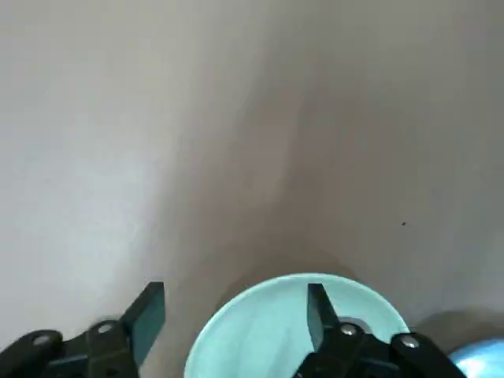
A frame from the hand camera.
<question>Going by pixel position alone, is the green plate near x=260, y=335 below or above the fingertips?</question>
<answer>Below.</answer>
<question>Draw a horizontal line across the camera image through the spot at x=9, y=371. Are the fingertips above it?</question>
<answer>Yes.</answer>
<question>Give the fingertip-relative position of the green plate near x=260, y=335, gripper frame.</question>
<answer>1.3 centimetres right / 9.1 centimetres down / 10.7 centimetres forward.</answer>
